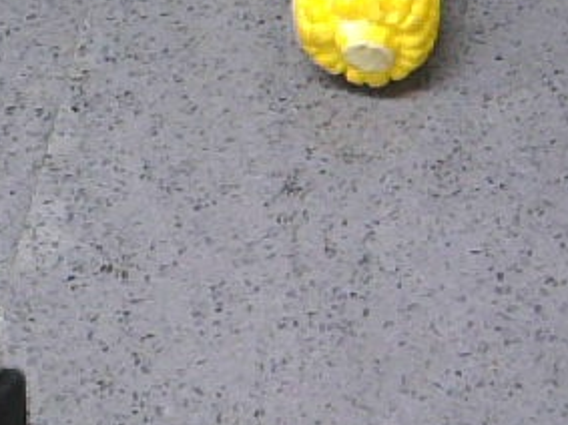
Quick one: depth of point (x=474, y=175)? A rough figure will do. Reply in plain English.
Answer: As far as I can tell, point (x=474, y=175) is 33 centimeters from the camera.
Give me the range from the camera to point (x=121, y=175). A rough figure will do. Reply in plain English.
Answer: Seen from the camera, point (x=121, y=175) lies at a depth of 33 centimeters.
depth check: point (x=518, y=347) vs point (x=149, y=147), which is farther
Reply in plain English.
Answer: Of point (x=518, y=347) and point (x=149, y=147), the one farther from the camera is point (x=149, y=147).
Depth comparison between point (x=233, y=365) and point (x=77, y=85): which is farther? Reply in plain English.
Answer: Given point (x=233, y=365) and point (x=77, y=85), the farther one from the lens is point (x=77, y=85).
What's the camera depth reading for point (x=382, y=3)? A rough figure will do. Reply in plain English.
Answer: The image puts point (x=382, y=3) at a depth of 31 centimeters.
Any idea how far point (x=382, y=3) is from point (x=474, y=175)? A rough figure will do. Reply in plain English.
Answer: Measured in 3D, the distance from point (x=382, y=3) to point (x=474, y=175) is 7 centimeters.
